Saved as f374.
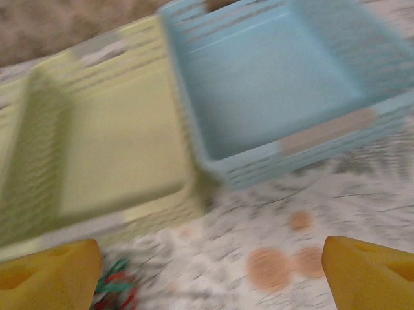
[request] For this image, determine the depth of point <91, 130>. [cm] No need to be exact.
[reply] 39
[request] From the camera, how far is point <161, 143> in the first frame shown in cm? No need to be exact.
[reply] 34
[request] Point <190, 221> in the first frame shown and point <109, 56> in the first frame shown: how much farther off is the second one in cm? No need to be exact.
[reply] 11
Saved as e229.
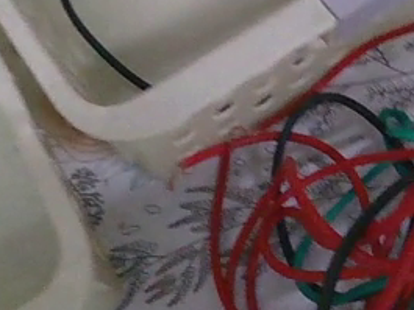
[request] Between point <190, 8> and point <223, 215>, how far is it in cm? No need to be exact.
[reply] 8
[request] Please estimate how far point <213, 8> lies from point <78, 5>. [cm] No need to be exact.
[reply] 5
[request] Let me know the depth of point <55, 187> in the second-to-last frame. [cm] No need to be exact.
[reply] 33
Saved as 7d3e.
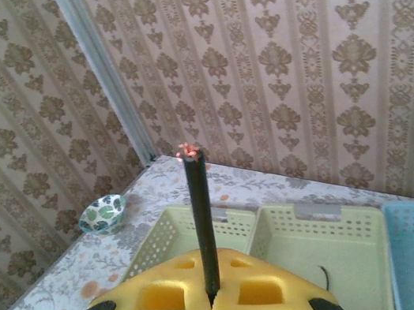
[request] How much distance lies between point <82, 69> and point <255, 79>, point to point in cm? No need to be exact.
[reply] 48
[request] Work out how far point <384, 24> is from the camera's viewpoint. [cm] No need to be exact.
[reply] 45
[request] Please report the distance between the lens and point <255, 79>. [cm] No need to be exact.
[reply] 64
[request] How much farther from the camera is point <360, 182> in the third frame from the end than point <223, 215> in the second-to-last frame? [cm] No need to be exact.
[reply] 4
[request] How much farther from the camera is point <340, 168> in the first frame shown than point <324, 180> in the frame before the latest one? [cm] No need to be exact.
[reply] 5
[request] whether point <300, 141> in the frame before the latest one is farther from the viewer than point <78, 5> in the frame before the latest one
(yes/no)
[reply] no
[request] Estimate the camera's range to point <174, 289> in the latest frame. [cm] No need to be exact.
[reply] 7
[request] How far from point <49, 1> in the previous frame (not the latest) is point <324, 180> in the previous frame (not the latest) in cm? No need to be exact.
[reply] 13
